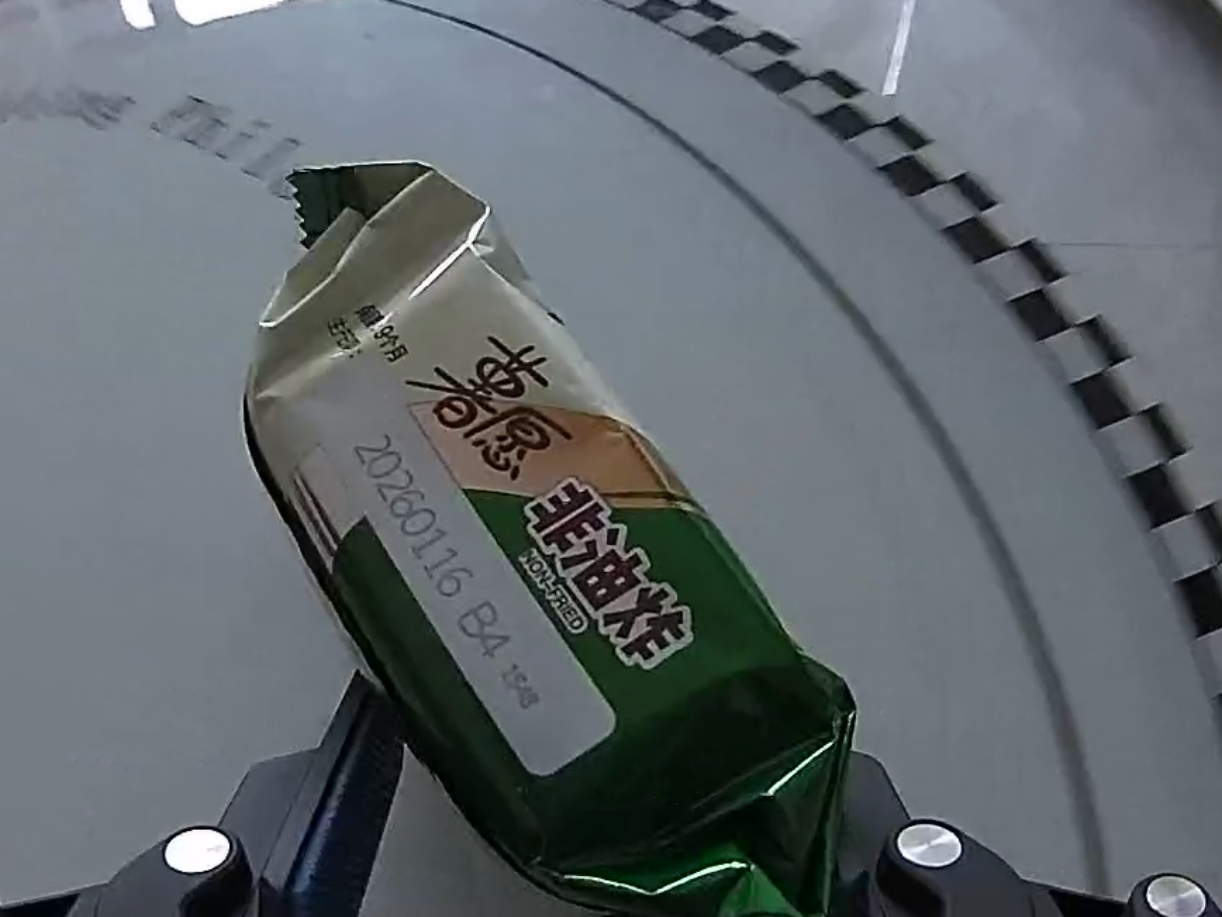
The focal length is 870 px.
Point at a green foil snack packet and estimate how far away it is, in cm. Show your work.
Location: (607, 692)
Opposite edges: (404, 707), (688, 494)
Size in the image = √((688 − 404)² + (707 − 494)²) = 355 px
Real size ≈ 3.7 cm
Depth = focal length × real size ÷ size in the image = 870 × 3.7 ÷ 355 = 9.1 cm
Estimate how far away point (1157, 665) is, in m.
0.121
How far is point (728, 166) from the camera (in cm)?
18.5
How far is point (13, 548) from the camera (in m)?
0.148
